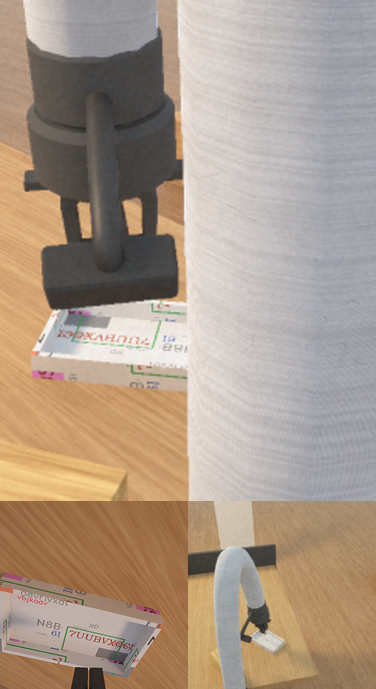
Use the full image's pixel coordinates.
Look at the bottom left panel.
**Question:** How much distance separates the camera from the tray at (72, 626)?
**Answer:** 16.6 centimeters

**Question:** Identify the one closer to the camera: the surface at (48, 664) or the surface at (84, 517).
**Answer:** the surface at (84, 517)

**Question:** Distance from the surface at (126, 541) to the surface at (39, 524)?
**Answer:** 5.7 centimeters

